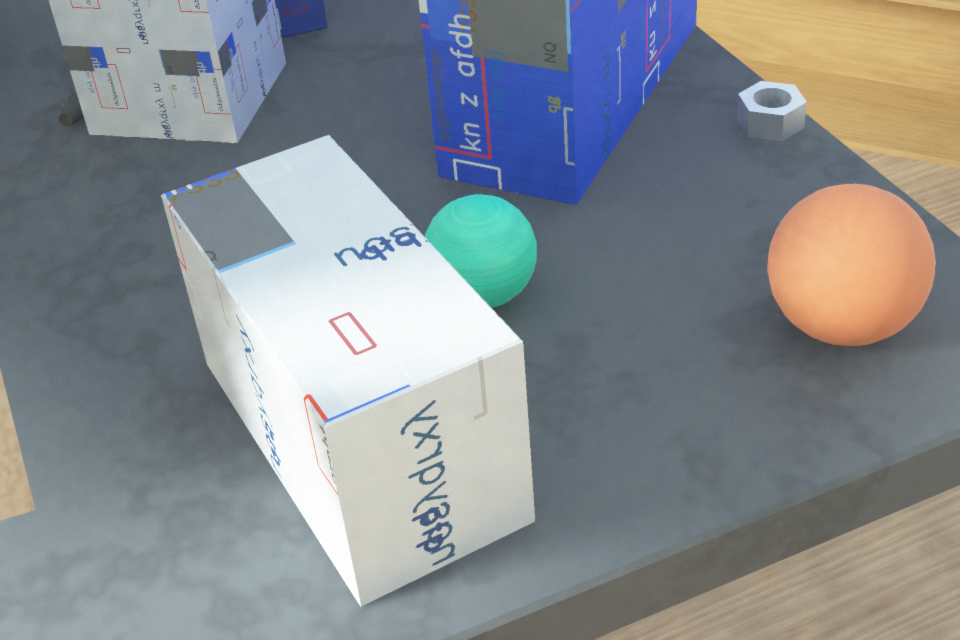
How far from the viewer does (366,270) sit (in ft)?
1.355

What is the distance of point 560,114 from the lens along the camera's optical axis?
0.537 metres

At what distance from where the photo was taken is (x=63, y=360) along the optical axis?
1.679ft

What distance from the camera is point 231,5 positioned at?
1.964 ft

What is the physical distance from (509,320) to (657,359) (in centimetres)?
5.9

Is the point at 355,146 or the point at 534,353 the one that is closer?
the point at 534,353

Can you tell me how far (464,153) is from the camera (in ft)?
1.874

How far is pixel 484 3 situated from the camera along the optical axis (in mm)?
520

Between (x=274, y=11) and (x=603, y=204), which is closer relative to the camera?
(x=603, y=204)

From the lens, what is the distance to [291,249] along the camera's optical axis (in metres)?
0.424

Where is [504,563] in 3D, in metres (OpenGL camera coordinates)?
(0.008, -0.076, -0.423)

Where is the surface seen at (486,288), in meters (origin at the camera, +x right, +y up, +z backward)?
(0.002, 0.011, -0.493)

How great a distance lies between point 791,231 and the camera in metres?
0.465

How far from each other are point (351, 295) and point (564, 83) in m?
0.165

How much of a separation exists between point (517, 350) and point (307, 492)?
0.281 ft

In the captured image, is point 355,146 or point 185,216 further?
point 355,146

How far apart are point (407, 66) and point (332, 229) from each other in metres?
0.250

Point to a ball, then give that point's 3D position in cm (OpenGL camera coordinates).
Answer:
[486, 245], at (0.2, 2.7, -48.8)

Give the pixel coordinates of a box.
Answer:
[357,363]
